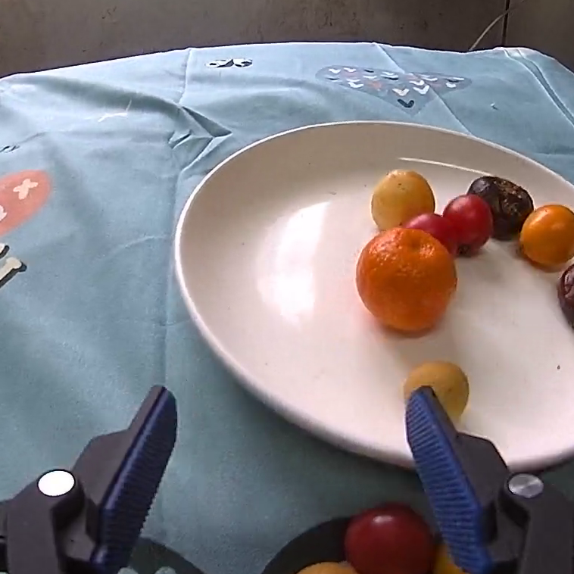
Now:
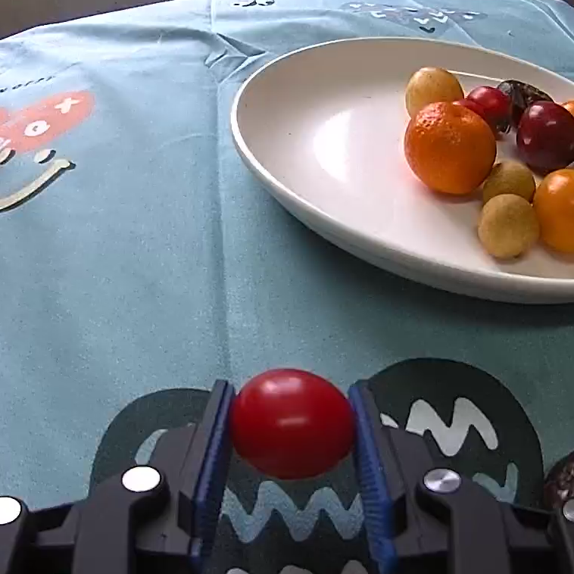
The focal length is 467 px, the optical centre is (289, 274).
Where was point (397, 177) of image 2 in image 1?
[349, 304]
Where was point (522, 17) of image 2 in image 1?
[508, 82]
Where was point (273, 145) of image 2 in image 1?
[222, 261]
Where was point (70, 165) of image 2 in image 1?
[21, 267]
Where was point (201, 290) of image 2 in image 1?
hidden
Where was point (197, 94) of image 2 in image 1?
[154, 185]
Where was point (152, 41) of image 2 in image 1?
[121, 107]
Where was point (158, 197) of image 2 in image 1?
[105, 315]
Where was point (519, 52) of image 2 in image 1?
[500, 132]
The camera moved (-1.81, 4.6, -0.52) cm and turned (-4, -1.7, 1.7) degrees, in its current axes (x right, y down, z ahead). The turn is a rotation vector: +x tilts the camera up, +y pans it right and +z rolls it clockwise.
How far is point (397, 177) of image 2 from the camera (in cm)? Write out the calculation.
Same point in image 1: (349, 304)
Lens distortion: small
With the camera's turn undone = (349, 304) rotated by (4, 1.7, -1.7) degrees = (363, 269)
Disparity in y = 269 - 177 = 92 px
Pixels from centre = 269 - 274 = -5 px
Depth = (focal length * move down - pixels from centre * move ahead) / disparity = (467 * 4.6 - (-5) * (-0.52)) / 92 = (2148.2 - 2.6) / 92 = 2145.6 / 92 = 23.3 cm
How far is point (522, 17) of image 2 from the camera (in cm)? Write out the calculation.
Same point in image 1: (508, 82)
Lens distortion: too large to triangulate
Depth: about 43.6 cm
